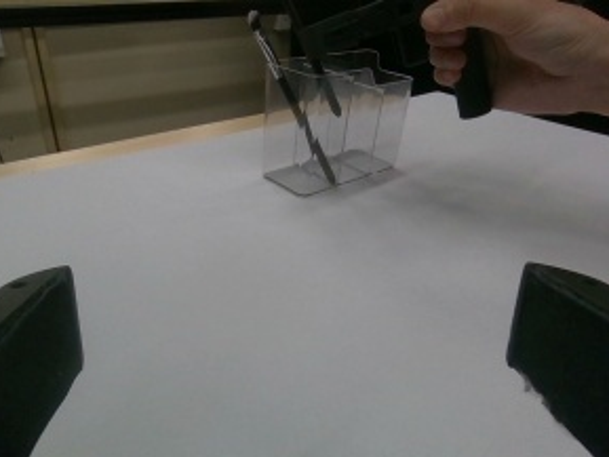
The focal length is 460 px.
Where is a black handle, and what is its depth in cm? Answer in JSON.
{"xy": [473, 89], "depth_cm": 33.4}
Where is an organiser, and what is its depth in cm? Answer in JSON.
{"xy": [355, 133], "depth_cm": 38.8}
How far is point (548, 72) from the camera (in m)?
0.303
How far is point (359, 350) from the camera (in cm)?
24.0
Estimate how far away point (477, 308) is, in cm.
27.2
